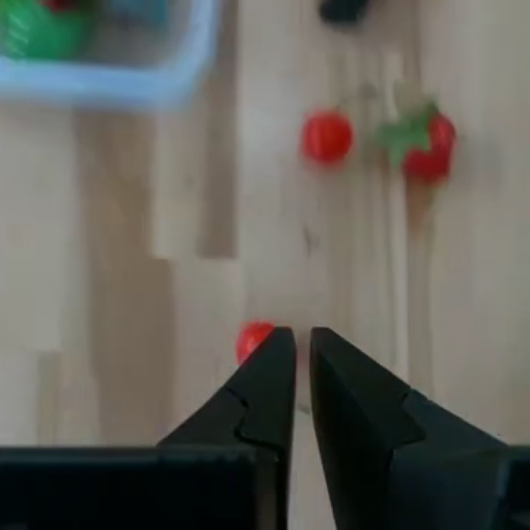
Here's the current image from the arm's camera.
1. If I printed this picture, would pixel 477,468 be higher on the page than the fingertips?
no
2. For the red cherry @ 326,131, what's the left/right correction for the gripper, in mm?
right by 19
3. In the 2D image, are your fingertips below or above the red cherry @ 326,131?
below
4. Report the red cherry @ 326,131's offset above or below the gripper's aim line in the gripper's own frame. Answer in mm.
up by 39
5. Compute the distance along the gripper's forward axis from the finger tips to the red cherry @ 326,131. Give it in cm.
14.9
